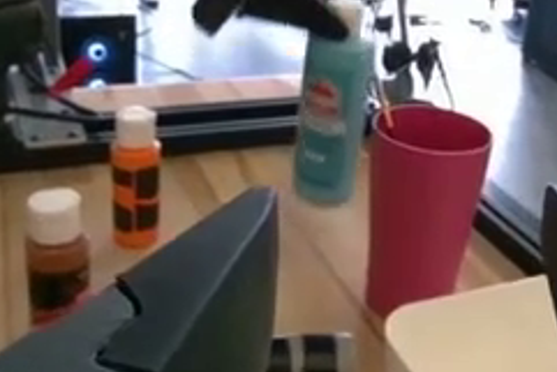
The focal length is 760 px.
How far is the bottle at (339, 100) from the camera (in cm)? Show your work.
Real size: about 4.9 cm
Endpoints: (301, 95), (367, 105)
Size in the image = sqrt((367 - 301)^2 + (105 - 95)^2) = 67 px
Distance from the camera = focal length * real size / size in the image = 760 * 4.9 / 67 = 55.6 cm
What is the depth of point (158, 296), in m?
0.071
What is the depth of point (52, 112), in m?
0.675
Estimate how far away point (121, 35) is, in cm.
233.3
